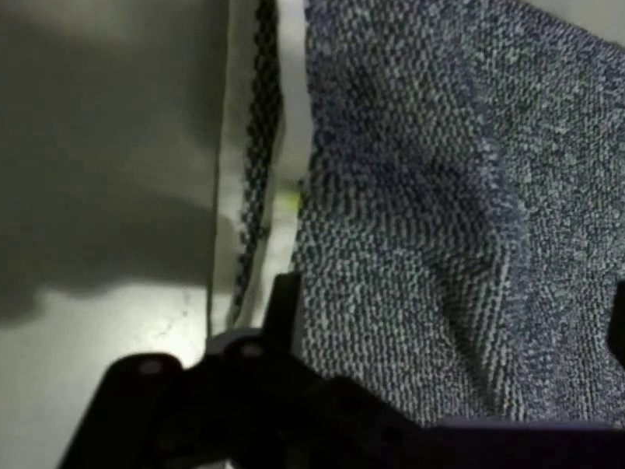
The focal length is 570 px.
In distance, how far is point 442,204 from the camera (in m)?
0.171

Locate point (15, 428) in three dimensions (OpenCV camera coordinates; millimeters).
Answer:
(-74, 49, 151)

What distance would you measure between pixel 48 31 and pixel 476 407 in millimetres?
187

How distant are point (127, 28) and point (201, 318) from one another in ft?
0.267

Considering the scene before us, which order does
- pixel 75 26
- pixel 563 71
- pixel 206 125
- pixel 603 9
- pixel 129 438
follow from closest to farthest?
pixel 129 438 → pixel 75 26 → pixel 206 125 → pixel 563 71 → pixel 603 9

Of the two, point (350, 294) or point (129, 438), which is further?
point (350, 294)

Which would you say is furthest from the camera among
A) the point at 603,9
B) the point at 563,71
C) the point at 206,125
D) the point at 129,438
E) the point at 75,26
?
the point at 603,9

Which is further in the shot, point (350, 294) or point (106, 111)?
point (350, 294)

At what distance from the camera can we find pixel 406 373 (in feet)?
0.639

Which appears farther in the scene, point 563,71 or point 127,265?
point 563,71

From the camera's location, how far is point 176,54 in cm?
15.3

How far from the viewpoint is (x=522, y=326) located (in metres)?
0.217

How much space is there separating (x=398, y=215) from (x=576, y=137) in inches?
4.35

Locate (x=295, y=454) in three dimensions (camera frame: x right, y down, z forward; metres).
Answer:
(-0.003, 0.037, 0.096)

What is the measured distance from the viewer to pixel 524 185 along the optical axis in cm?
21.7

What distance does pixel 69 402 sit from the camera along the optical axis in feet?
0.512

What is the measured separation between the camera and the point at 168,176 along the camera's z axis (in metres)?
0.159

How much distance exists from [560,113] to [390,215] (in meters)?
0.103

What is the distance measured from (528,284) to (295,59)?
14.1 centimetres

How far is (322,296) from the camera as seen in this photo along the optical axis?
16.9 cm

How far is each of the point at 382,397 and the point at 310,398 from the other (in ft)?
0.341

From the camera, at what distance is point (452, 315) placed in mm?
199

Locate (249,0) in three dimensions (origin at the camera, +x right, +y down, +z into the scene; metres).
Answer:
(-0.016, -0.061, 0.149)
